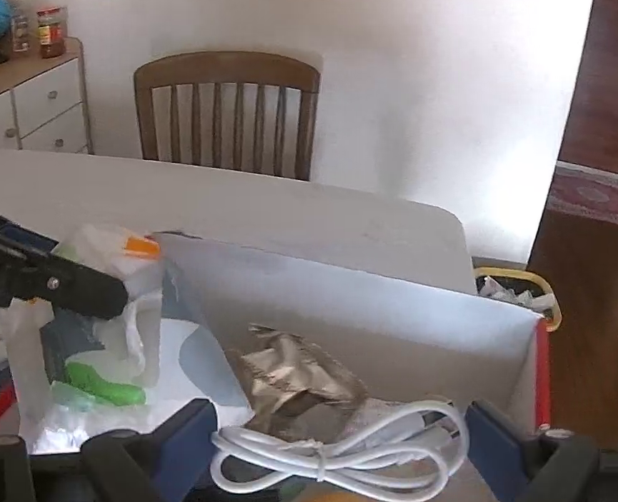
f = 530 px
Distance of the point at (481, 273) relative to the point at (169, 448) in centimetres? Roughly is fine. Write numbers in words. One hundred thirty-two centimetres.
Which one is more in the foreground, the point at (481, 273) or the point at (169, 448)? The point at (169, 448).
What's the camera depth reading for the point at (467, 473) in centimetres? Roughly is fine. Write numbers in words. Thirty-two centimetres.
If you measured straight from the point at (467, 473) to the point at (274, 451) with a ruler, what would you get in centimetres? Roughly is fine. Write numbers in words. Twenty-four centimetres.
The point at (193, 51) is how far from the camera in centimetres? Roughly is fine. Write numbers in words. One hundred twenty centimetres.
